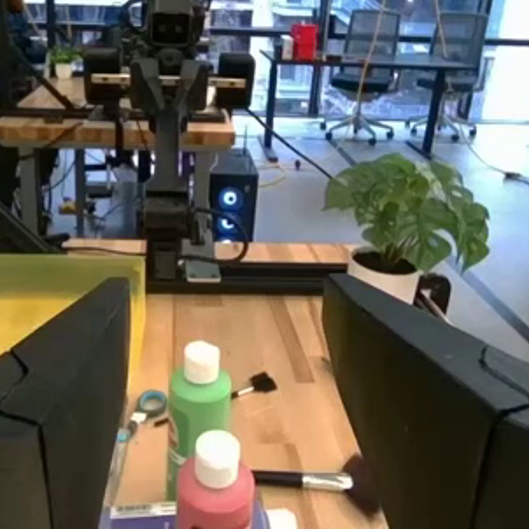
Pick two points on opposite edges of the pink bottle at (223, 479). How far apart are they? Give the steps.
Actual size ≈ 4.6 cm
Endpoints: (179, 479), (253, 479)
Size in pixels = 253 - 179 = 74 px
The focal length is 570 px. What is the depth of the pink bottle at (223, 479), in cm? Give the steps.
Depth = focal length * actual size / size in pixels = 570 * 4.6 / 74 = 35.4 cm
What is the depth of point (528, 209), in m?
3.580
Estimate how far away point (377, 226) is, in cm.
71.9
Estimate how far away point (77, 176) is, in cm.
304.6
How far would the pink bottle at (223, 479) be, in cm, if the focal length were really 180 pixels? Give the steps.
Depth = focal length * actual size / size in pixels = 180 * 4.6 / 74 = 11.2 cm
